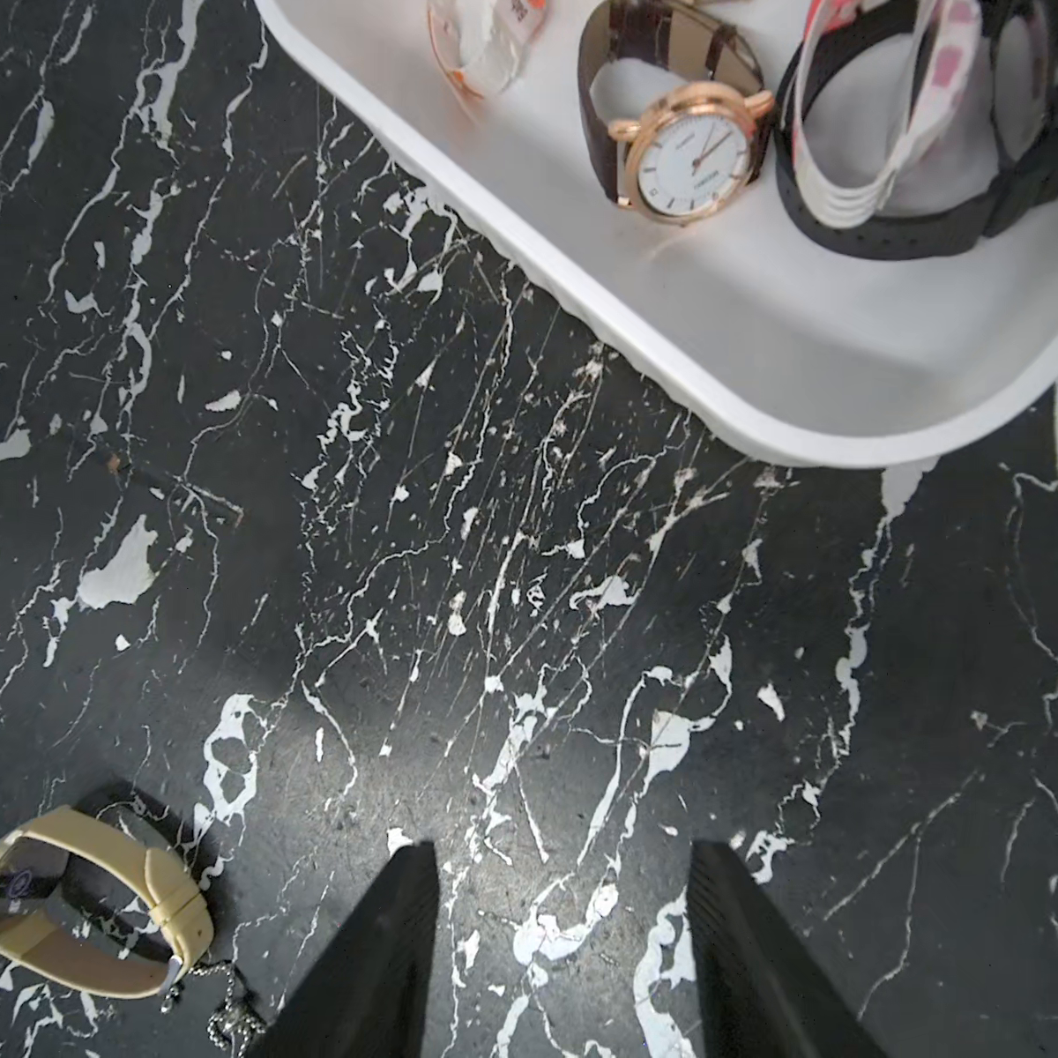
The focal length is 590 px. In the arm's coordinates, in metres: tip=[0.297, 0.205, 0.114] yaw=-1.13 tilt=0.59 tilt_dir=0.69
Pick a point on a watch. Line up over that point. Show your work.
Watch: at (22, 868)
Going straight down, the gripper lands at: (623, 733)
Offset right in the image ≈ -0.227 m
Offset up in the image ≈ -0.054 m
Image right, in the arm's axes = (cos(yaw), sin(yaw)) = (cos(-1.13), sin(-1.13)) = (0.427, -0.904)
Image up, in the arm's axes = (-sin(yaw), cos(yaw)) = (0.904, 0.427)
Move = offset right × image right + offset up × image up = -0.227 × (0.427, -0.904) + (-0.054) × (0.904, 0.427) = (-0.146, 0.182) m
New position = tip + move = (0.297, 0.205) + (-0.146, 0.182) = (0.151, 0.387) m
Length of the move = √((-0.146)² + 0.182²) = 0.233 m
Already lined up (within 0.02 m)? 0.233 ≥ 0.02, so no
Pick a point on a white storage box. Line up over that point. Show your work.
White storage box: at (815, 350)
Going straight down, the gripper lands at: (623, 733)
Offset right in the image ≈ 0.063 m
Offset up in the image ≈ 0.117 m
Image right, in the arm's axes = (cos(yaw), sin(yaw)) = (cos(-1.13), sin(-1.13)) = (0.427, -0.904)
Image up, in the arm's axes = (-sin(yaw), cos(yaw)) = (0.904, 0.427)
Move = offset right × image right + offset up × image up = 0.063 × (0.427, -0.904) + 0.117 × (0.904, 0.427) = (0.133, -0.007) m
New position = tip + move = (0.297, 0.205) + (0.133, -0.007) = (0.430, 0.198) m
Length of the move = √(0.133² + (-0.007)²) = 0.133 m
Already lined up (within 0.02 m)? 0.133 ≥ 0.02, so no
